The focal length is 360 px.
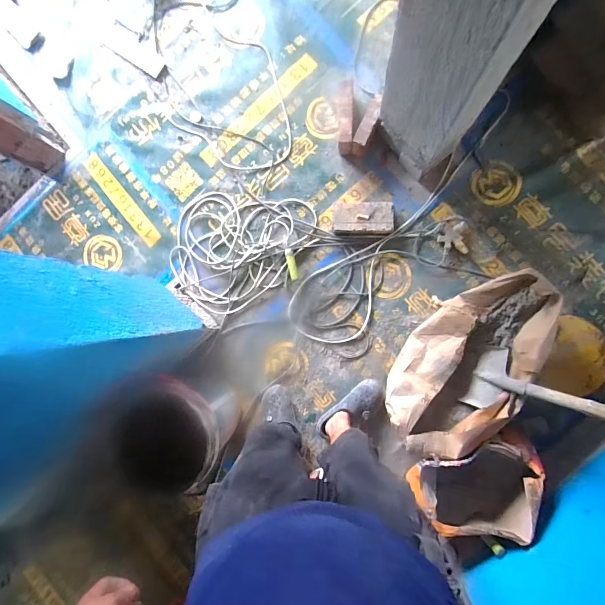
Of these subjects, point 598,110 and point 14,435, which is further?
point 14,435

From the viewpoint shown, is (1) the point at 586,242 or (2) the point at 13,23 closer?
(1) the point at 586,242

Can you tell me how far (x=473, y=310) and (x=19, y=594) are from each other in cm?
199.3

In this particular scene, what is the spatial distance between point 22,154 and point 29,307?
1087 millimetres

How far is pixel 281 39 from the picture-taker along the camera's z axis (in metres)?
1.36

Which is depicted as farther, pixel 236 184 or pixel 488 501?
pixel 236 184

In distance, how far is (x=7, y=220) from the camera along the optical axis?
151.0cm

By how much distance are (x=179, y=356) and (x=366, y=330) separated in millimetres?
724

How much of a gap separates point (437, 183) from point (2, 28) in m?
1.91

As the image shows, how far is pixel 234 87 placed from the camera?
1399mm

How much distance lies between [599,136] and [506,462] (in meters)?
1.04

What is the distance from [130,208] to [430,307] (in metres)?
1.20

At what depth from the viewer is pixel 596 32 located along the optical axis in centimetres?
93.3

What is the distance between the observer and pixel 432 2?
673 millimetres

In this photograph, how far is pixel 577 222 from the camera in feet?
4.10

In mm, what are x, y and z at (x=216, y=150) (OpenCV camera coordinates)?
(-329, -582, 1393)

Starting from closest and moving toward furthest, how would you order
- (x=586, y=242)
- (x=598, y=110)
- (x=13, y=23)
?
1. (x=598, y=110)
2. (x=586, y=242)
3. (x=13, y=23)

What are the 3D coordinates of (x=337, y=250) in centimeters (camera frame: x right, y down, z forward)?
(12.7, -18.8, 130.6)

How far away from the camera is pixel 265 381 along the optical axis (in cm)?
137.4

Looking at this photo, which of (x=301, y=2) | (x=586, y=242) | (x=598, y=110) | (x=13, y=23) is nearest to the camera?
(x=598, y=110)

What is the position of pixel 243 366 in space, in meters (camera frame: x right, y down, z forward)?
(-0.231, 0.249, 1.418)

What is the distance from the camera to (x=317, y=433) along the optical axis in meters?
1.33

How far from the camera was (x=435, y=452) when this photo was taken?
1013mm
